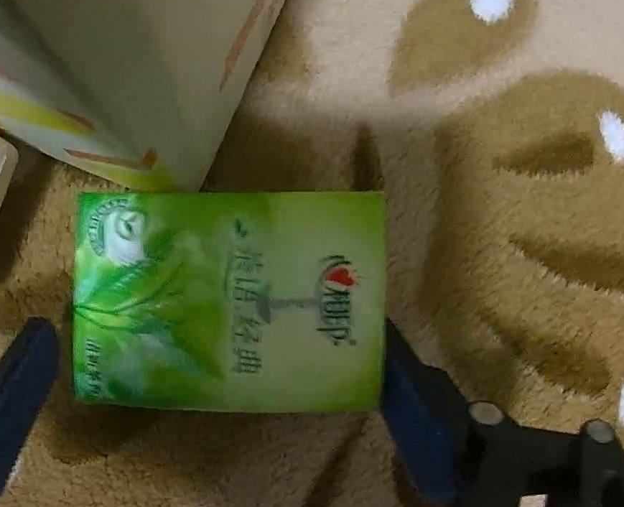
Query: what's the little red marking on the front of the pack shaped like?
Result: a heart
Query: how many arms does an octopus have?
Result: eight arms
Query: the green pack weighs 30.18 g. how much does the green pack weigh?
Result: the green pack weighs 30.18 g.
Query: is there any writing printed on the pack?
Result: yes, there is
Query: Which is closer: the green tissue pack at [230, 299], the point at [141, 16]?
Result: The point at [141, 16].
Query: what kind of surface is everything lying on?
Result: it's all on a soft, fuzzy brown and beige fabric, like a rug or blanket.
